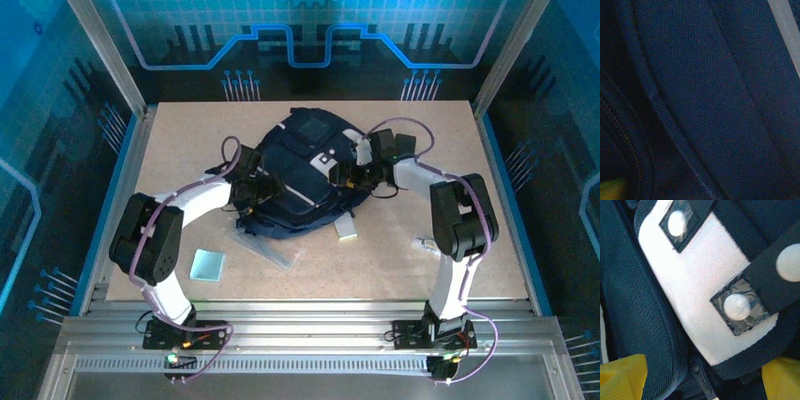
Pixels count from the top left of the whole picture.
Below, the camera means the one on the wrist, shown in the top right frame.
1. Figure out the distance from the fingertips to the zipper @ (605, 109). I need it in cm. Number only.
6.2
